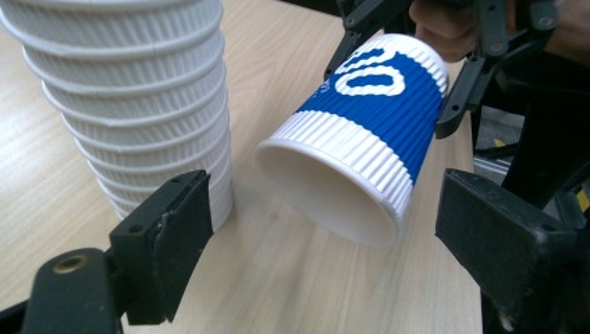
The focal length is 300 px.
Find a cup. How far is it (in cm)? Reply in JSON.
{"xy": [341, 156], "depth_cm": 11.3}
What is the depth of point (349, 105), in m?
0.127
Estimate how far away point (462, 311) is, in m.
0.194
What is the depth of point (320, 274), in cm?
20.0
